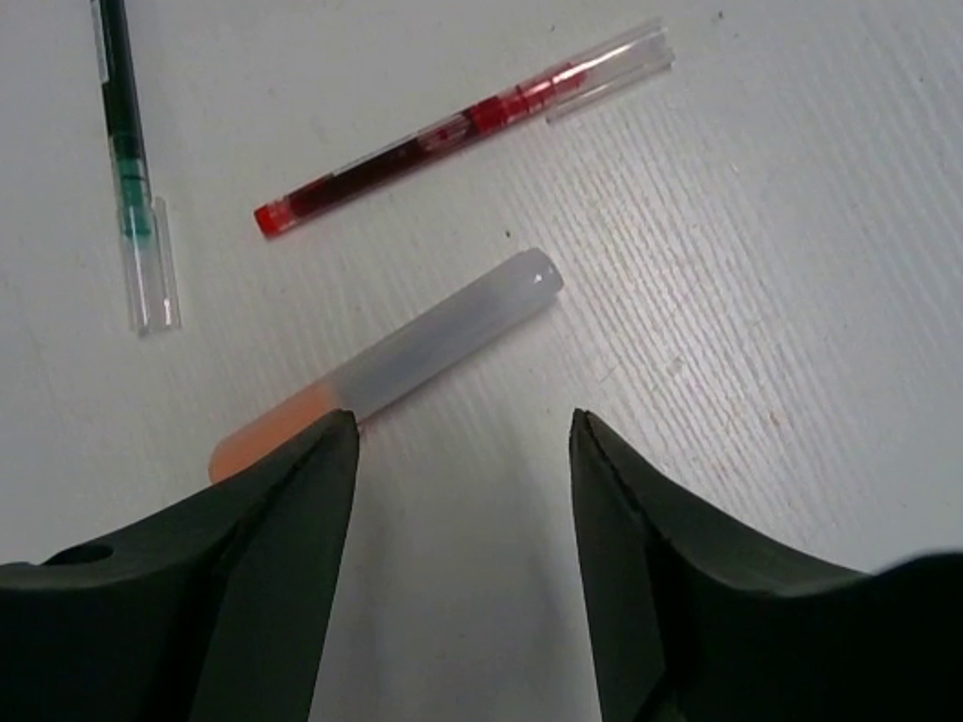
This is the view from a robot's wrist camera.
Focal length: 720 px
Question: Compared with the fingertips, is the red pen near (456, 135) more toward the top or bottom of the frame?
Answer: The red pen near (456, 135) is nearer the top of the frame than the fingertips.

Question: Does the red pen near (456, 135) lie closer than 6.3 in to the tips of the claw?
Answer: yes

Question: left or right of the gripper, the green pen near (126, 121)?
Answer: Left, as far as I can tell.

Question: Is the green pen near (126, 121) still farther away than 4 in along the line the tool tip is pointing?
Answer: yes

